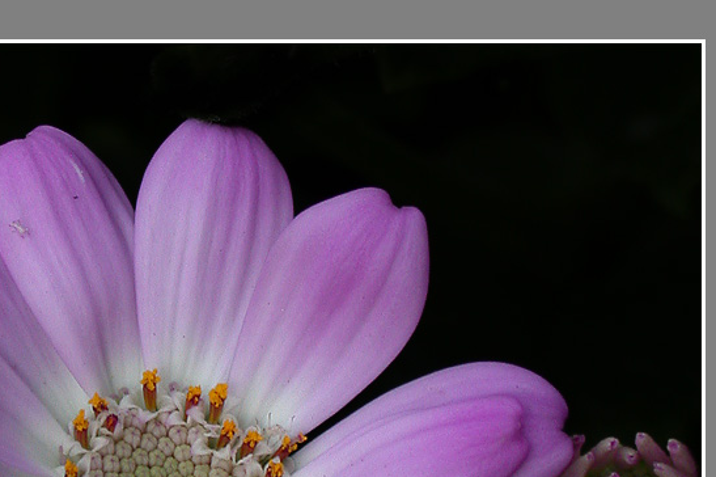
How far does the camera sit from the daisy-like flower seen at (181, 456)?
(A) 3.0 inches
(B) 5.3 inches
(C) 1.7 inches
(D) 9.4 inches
B
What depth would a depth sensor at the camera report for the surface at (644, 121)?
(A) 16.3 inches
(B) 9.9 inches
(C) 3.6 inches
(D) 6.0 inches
D
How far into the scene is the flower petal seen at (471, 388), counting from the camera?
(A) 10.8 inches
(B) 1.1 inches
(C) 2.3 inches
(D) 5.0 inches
D
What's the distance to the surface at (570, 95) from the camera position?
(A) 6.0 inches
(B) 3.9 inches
A
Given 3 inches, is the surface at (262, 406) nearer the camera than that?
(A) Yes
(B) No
B
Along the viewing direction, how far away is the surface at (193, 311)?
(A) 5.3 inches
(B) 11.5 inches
A
